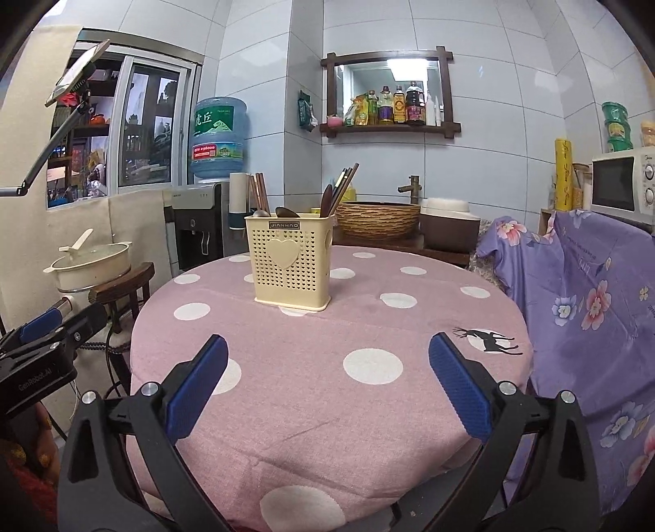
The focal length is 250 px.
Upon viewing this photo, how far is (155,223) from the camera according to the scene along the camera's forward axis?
0.972m

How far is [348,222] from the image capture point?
1.020 meters

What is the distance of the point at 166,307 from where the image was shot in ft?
1.328

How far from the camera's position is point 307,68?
1.084 metres

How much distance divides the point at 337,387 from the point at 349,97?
59.00 inches

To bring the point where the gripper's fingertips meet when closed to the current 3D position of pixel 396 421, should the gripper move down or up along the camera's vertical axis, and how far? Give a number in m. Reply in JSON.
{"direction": "down", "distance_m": 0.109}

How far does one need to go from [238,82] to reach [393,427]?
151.7cm

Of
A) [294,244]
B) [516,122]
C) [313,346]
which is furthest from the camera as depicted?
[516,122]

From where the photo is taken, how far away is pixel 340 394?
0.234 meters

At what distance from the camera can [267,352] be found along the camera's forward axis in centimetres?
30.3

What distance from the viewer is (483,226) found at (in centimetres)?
91.5

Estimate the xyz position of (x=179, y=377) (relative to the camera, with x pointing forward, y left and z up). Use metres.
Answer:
(0.070, 0.051, -0.039)

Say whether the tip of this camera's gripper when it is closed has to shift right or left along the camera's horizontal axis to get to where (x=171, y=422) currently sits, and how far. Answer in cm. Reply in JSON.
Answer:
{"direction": "left", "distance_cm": 4.8}

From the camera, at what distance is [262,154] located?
1097mm

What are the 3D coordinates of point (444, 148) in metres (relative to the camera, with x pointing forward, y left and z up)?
(1.127, -0.613, 0.610)

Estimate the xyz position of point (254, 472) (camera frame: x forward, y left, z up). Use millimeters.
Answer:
(141, 58, -163)

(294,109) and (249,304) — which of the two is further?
(294,109)

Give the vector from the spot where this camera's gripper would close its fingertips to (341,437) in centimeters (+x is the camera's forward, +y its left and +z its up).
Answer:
(5.1, -1.0, -11.3)

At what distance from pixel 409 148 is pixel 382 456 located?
1358mm

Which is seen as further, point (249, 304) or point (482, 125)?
point (482, 125)

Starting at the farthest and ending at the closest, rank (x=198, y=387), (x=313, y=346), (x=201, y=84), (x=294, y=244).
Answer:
(x=201, y=84) > (x=294, y=244) > (x=313, y=346) > (x=198, y=387)

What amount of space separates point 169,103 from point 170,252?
812 mm

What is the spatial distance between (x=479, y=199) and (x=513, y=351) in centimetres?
111.3

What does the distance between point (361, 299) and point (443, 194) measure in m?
1.017

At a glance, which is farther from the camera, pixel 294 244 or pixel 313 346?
pixel 294 244

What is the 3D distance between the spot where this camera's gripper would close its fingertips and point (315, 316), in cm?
27.5

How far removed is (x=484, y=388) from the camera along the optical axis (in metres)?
0.065
